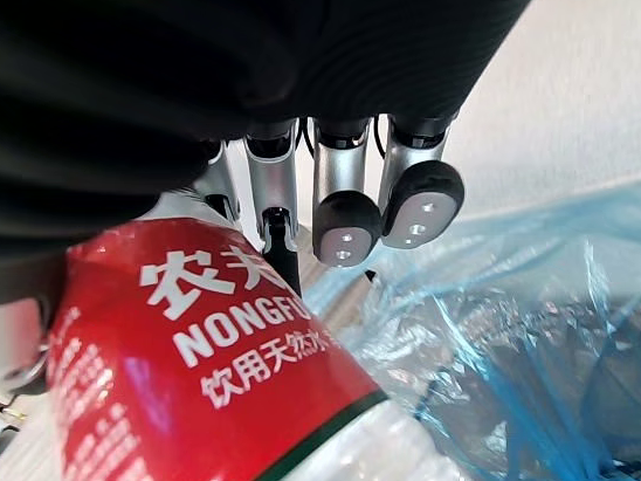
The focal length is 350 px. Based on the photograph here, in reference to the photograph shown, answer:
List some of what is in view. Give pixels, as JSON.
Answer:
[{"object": "blue bag", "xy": [557, 320]}]

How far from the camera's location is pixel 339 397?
0.203 feet

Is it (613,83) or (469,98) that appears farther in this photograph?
(469,98)

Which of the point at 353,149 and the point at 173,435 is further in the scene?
the point at 353,149

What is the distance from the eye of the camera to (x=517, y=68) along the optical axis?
0.820 ft

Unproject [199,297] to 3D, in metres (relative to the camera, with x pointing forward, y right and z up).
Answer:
(0.069, -0.024, -0.011)

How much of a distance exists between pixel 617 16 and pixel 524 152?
0.09 meters

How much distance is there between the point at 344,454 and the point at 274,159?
0.09 meters

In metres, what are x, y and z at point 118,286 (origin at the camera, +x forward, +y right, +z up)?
(0.071, -0.041, -0.009)

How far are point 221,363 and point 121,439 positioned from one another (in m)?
0.02

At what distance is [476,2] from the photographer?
0.05 m

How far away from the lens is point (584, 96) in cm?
22.3

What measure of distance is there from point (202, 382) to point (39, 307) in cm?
4.0

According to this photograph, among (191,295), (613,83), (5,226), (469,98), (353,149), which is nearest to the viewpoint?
(5,226)

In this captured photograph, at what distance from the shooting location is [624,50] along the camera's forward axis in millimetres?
210

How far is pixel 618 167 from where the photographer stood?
0.23 m

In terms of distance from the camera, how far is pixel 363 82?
0.202 feet

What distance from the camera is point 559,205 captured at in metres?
0.25
